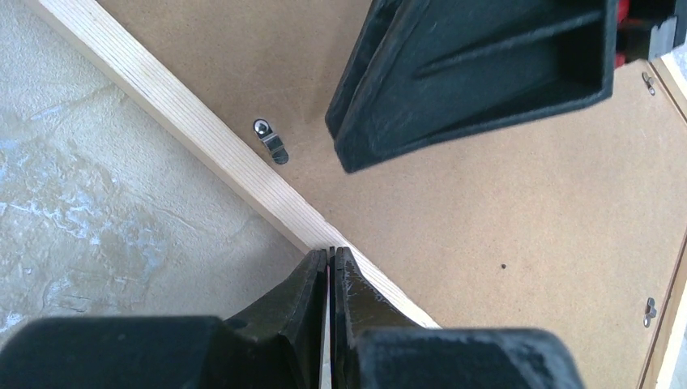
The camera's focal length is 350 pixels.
### what is distance of the spot at pixel <290, 23> to the camera
Around 16.5 centimetres.

### Between the spot at pixel <363, 182> and the spot at pixel <300, 318>, which is further from where the shot was taken?
The spot at pixel <363, 182>.

### Depth of the spot at pixel <587, 355> from the viewer?
Around 23.1 centimetres.

### Going by depth from the camera, is the spot at pixel <182, 170> the nearer one relative to the spot at pixel <641, 171>?
Yes.

